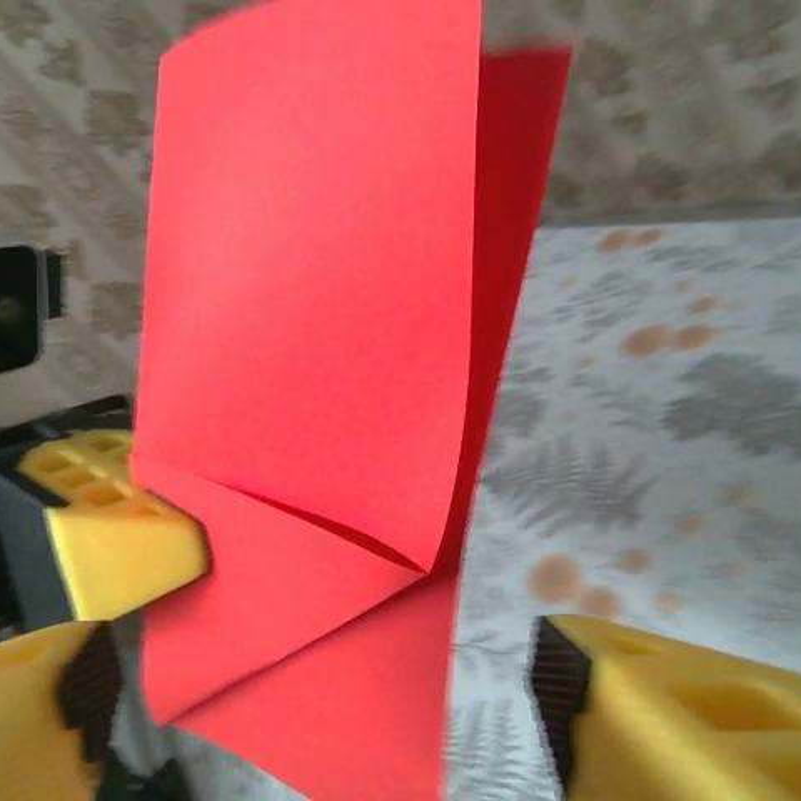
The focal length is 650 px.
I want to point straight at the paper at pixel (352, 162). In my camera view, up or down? Up.
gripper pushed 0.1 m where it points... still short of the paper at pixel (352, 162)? No.
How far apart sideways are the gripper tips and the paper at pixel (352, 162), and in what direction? Right by 0.006 m.
